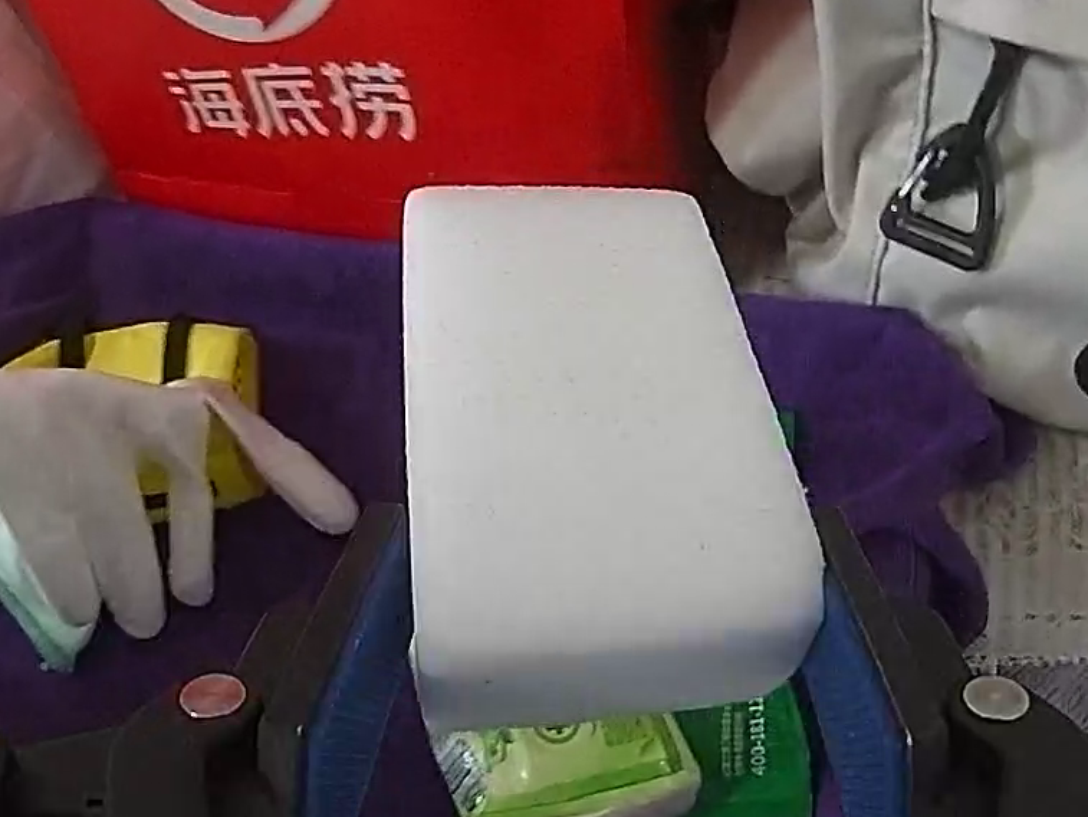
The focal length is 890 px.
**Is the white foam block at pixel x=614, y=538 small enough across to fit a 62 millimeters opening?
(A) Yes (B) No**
A

